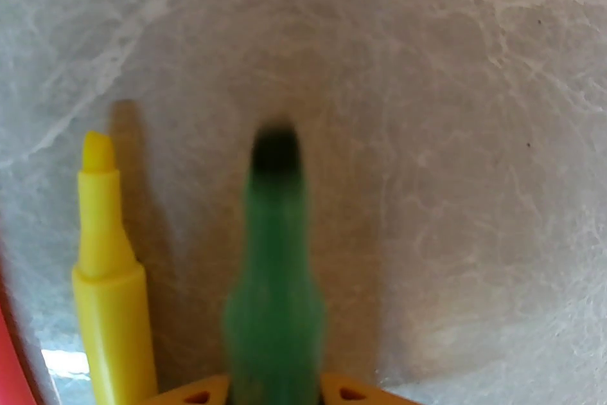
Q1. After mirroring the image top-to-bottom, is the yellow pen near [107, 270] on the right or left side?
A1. Left.

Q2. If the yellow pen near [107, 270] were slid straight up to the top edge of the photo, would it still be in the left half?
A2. Yes.

